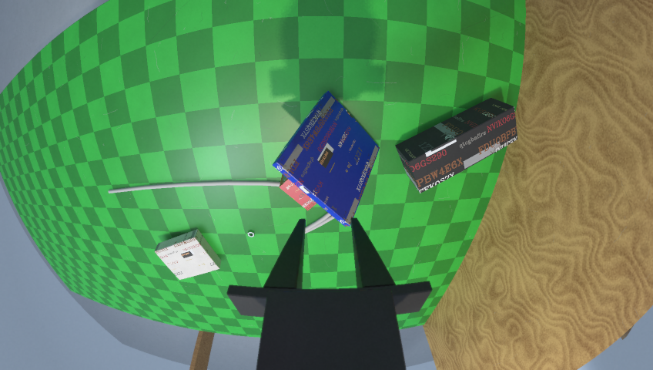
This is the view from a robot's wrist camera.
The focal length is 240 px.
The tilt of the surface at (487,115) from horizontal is 89 deg.
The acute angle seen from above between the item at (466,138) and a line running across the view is 29 deg.
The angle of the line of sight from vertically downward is 31 deg.
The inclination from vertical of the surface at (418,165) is 90 deg.
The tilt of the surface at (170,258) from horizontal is 9 deg.
